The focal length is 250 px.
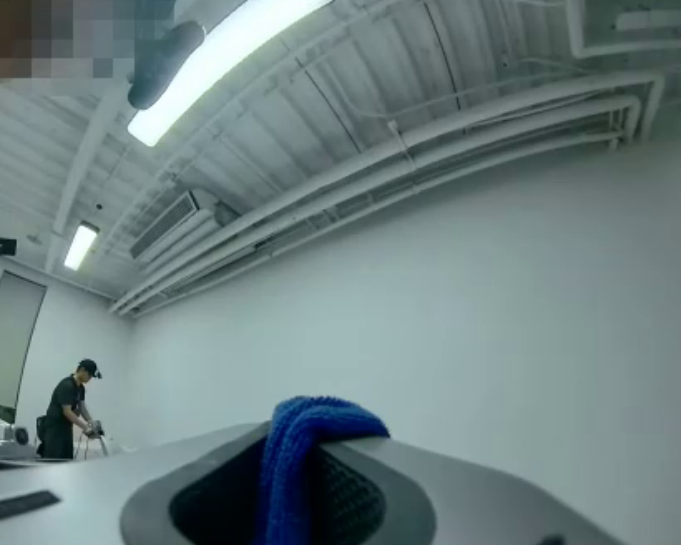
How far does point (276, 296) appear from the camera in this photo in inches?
76.41

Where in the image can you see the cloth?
(274,532)

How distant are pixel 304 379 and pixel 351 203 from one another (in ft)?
4.180

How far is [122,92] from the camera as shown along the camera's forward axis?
2.944ft

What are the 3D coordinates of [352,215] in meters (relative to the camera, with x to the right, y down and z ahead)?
(0.089, -0.386, 1.713)

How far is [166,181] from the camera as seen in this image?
166.3cm

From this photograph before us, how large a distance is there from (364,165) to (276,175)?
0.778m

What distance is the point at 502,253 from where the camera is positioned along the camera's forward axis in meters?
1.328

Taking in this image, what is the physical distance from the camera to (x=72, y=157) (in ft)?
3.959

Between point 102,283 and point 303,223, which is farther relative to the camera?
point 102,283

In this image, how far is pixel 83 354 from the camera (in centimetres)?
221.0

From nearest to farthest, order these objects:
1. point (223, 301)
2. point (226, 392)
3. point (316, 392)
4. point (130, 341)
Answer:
point (316, 392), point (226, 392), point (223, 301), point (130, 341)

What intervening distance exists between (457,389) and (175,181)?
234.8 cm

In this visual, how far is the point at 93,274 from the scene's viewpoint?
2.497 meters

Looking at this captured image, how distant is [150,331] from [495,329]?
377.2 centimetres

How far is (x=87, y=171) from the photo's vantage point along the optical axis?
1364 millimetres

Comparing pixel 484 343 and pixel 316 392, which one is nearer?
pixel 484 343

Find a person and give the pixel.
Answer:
[65, 414]

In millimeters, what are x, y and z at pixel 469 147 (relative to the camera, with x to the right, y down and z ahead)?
(732, -696, 1327)
